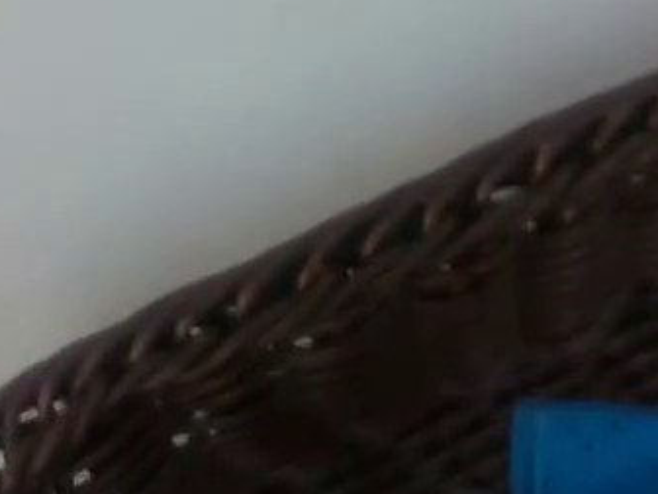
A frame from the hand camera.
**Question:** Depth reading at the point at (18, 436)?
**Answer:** 19.4 cm

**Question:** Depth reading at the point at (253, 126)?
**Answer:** 28.2 cm

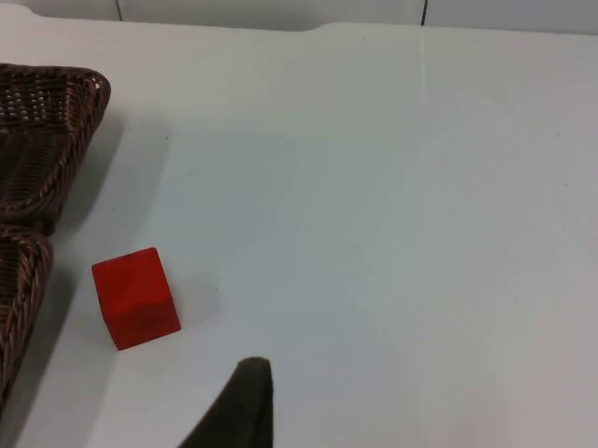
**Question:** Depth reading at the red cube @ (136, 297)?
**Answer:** 39.9 cm

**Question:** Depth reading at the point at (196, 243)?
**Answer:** 49.4 cm

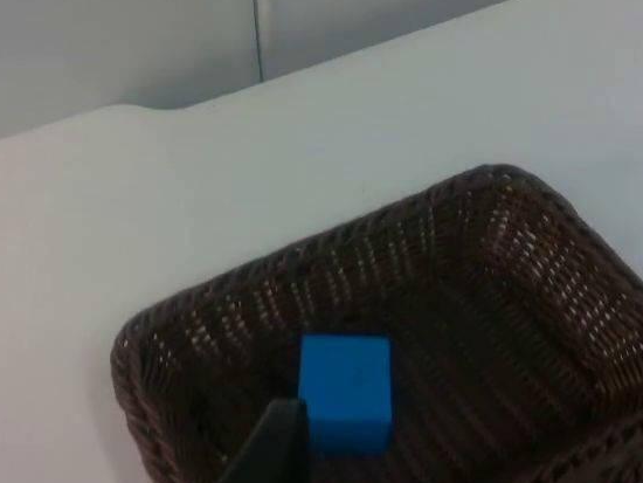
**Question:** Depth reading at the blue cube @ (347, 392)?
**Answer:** 37.6 cm

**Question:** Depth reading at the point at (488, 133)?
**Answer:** 58.2 cm

